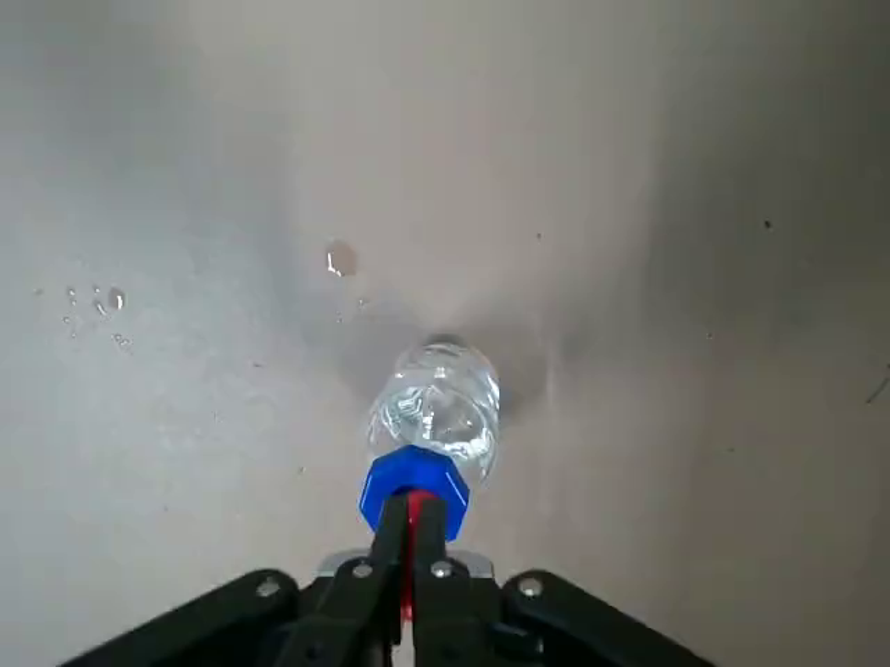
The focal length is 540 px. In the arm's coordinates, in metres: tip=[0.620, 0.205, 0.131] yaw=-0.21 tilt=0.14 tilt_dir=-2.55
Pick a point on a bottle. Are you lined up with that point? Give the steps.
Bottle: at (437, 403)
Where the gripper would land: (426, 490)
Gap right in the image ≈ 0.000 m
Gap up in the image ≈ 0.016 m
Image right, in the arm's axes = (cos(yaw), sin(yaw)) = (cos(-0.21), sin(-0.21)) = (0.978, -0.208)
Image up, in the arm's axes = (-sin(yaw), cos(yaw)) = (0.208, 0.978)
Move = gap right * image right + gap up * image up = 0.000 * (0.978, -0.208) + 0.016 * (0.208, 0.978) = (0.003, 0.016) m
Goal = tip + move = (0.620, 0.205) + (0.003, 0.016) = (0.623, 0.221) m
Distance to move = sqrt(0.003^2 + 0.016^2) = 0.016 m
Lined up (within 0.02 m)? 0.016 < 0.02, so yes
